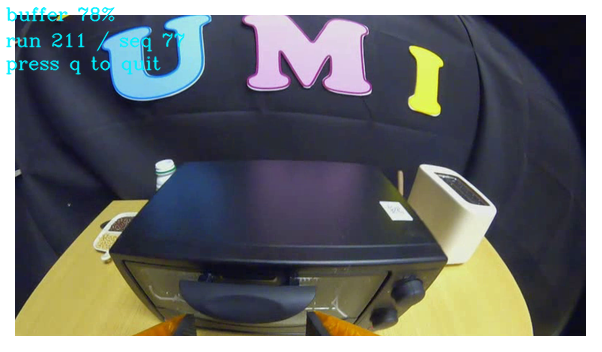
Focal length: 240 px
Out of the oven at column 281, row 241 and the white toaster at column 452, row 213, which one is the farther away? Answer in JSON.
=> {"answer": "white toaster"}
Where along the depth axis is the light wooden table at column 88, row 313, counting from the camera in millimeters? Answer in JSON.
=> {"answer_mm": 197}
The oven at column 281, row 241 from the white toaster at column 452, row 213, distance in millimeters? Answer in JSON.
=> {"answer_mm": 392}
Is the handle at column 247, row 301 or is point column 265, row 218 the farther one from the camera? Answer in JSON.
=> {"answer": "point column 265, row 218"}
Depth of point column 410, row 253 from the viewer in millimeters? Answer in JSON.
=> {"answer_mm": 187}
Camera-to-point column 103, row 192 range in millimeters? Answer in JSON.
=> {"answer_mm": 655}
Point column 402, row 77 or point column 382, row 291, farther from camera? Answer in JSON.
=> {"answer": "point column 402, row 77"}
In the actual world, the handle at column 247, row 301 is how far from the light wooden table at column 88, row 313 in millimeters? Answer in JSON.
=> {"answer_mm": 332}
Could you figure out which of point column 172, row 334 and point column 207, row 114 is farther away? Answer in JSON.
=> {"answer": "point column 207, row 114"}
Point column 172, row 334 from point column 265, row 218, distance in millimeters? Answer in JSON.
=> {"answer_mm": 145}
